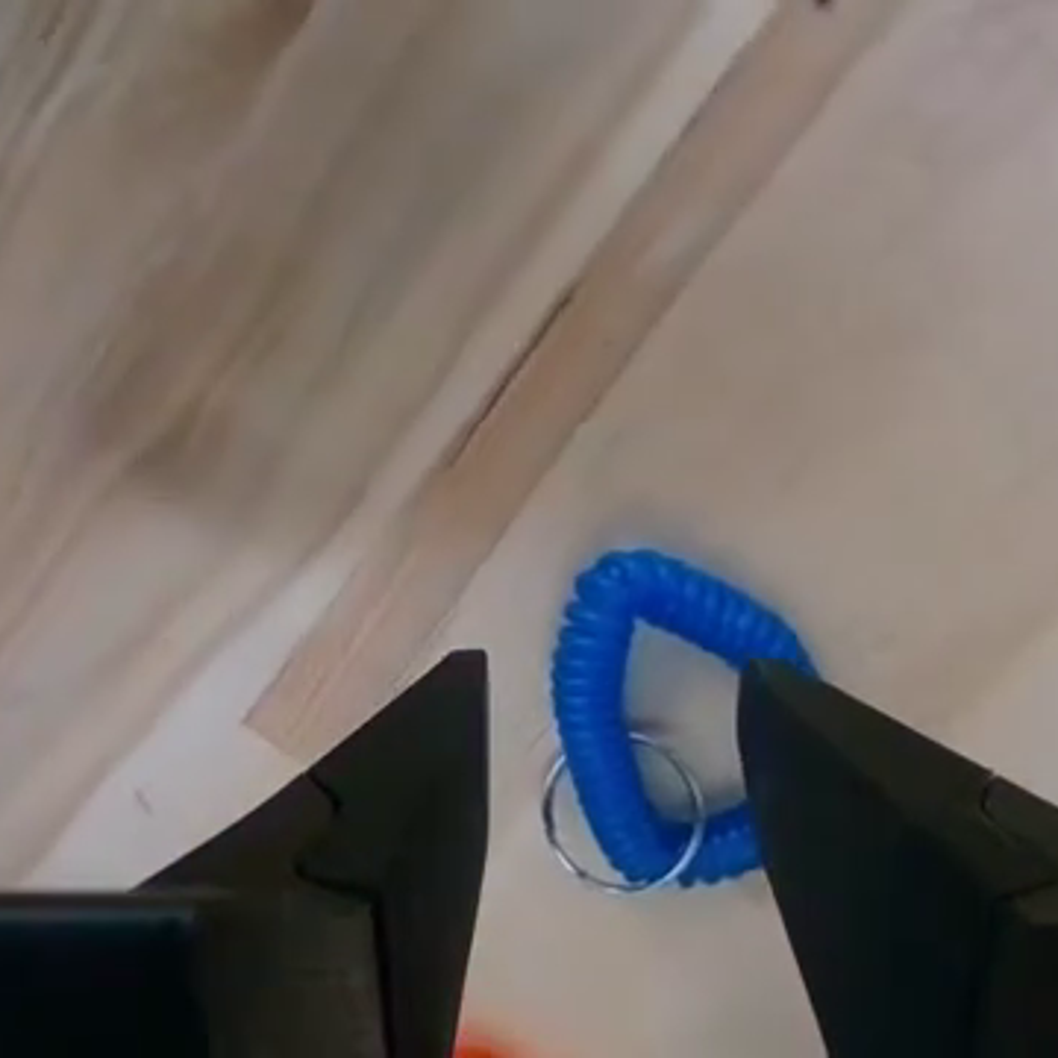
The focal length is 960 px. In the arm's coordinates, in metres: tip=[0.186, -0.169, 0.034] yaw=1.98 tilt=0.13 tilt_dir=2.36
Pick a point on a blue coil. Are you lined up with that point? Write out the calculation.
Blue coil: at (636, 586)
Spot straight below the gripper: (569, 613)
Offset right in the picture: about 0.009 m
Offset up in the picture: about 0.004 m
Picture right, in the arm's axes = (cos(yaw), sin(yaw)) = (cos(1.98), sin(1.98)) = (-0.398, 0.917)
Picture up, in the arm's axes = (-sin(yaw), cos(yaw)) = (-0.917, -0.398)
Move = offset right * picture right + offset up * picture up = 0.009 * (-0.398, 0.917) + 0.004 * (-0.917, -0.398) = (-0.007, 0.007) m
New position = tip + move = (0.186, -0.169) + (-0.007, 0.007) = (0.179, -0.162) m
Distance to move = sqrt((-0.007)^2 + 0.007^2) = 0.010 m
Lined up (within 0.02 m)? 0.010 < 0.02, so yes
